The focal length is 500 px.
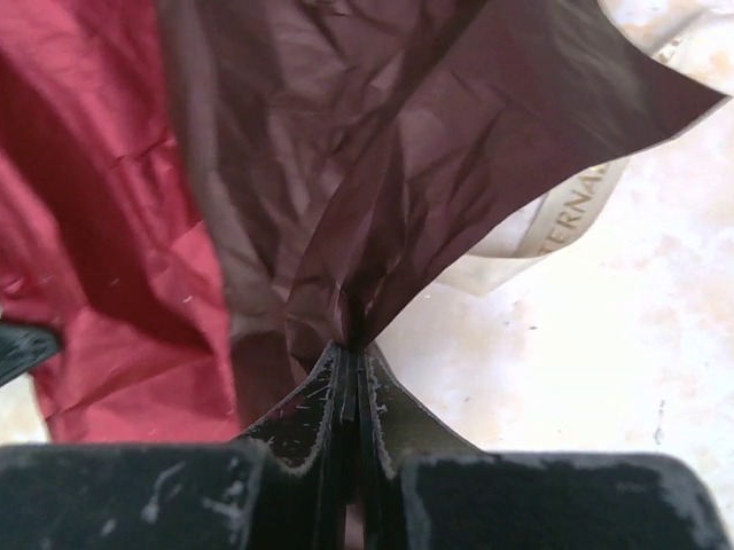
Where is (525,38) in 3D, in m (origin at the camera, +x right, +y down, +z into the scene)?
(0.069, -0.103, 0.214)

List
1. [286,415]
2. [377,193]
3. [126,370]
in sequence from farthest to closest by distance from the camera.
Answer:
1. [126,370]
2. [377,193]
3. [286,415]

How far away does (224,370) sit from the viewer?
23.2 cm

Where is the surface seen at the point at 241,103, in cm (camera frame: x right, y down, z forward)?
(-5.7, -7.8, 22.6)

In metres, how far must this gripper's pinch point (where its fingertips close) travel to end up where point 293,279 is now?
0.082

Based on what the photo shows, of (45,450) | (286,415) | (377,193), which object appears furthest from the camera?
(377,193)

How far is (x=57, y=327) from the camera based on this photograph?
226 mm

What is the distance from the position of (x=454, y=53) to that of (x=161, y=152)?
141mm

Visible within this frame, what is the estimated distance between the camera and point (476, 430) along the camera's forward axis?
24.8cm

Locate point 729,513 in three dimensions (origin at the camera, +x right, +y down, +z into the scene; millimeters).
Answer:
(176, 116, 236)

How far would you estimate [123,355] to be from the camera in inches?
8.83

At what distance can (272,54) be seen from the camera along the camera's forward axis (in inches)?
8.86

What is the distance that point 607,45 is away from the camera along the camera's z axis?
21.6 cm

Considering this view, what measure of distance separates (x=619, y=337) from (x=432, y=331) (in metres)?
0.088

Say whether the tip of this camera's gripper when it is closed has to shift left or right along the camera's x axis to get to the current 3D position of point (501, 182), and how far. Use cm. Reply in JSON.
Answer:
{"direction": "right", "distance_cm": 6.3}

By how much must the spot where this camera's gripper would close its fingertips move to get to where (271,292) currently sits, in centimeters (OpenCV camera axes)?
(-4.1, -1.3, 8.0)

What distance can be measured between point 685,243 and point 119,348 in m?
0.262

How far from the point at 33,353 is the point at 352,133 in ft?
0.584

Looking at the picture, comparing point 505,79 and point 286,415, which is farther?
point 505,79

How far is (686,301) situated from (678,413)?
0.054 meters

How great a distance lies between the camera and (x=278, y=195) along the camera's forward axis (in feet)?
0.748

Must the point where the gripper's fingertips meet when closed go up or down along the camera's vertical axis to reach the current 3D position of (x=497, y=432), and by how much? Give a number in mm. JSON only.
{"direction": "down", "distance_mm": 57}

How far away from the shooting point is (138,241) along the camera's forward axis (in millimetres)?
231

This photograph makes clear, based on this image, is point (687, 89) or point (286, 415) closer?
point (286, 415)

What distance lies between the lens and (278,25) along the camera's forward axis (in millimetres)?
224

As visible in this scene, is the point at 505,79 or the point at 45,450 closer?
the point at 45,450

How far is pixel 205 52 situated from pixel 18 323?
0.494 feet
